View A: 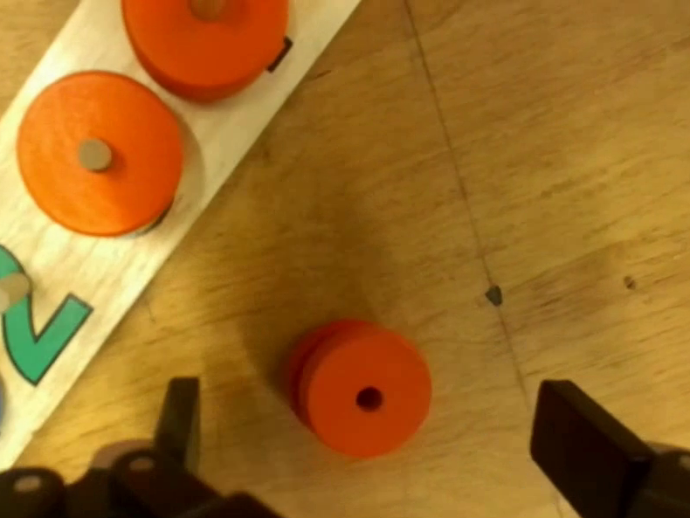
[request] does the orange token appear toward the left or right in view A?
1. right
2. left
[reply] 2
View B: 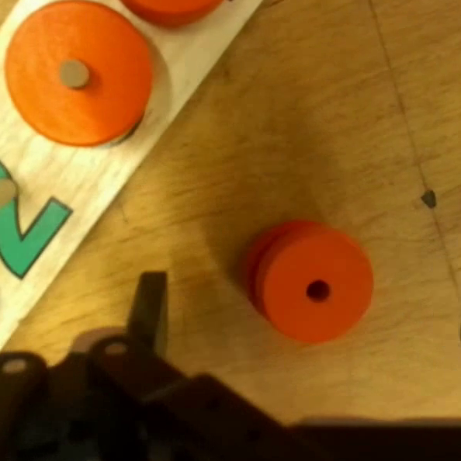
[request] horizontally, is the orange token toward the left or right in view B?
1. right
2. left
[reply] 2
